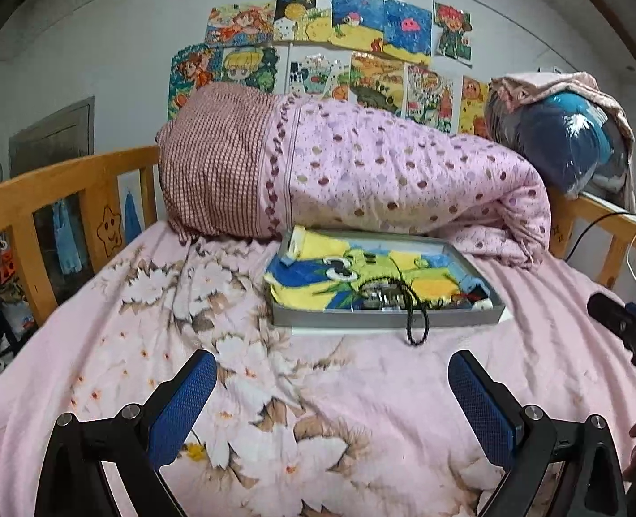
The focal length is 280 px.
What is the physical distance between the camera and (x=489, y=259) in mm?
539

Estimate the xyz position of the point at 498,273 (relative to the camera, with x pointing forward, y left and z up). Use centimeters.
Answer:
(48.7, -37.6, -2.6)

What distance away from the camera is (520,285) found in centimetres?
44.0

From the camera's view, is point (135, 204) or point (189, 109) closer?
point (189, 109)

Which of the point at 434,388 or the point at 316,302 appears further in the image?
the point at 316,302

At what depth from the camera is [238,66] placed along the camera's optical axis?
3.083ft

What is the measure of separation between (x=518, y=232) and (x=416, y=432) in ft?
1.773

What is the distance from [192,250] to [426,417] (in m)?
0.487

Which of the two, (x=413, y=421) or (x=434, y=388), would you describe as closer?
(x=413, y=421)

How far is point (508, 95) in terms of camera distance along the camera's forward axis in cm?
56.9

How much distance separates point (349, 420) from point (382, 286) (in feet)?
0.619

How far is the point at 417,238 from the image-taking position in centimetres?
54.9

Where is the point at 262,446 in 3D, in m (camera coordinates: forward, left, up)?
(0.185, 0.048, -0.154)

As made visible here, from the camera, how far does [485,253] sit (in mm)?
547

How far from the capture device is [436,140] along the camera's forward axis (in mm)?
551

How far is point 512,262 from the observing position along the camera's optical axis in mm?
518

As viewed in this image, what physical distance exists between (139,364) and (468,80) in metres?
1.623

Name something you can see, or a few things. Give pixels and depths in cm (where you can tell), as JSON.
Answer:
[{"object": "shallow grey tray", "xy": [386, 319], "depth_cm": 33.2}, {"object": "black bead string", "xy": [418, 325]}, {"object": "rolled pink spotted quilt", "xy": [373, 187], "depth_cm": 48.4}]
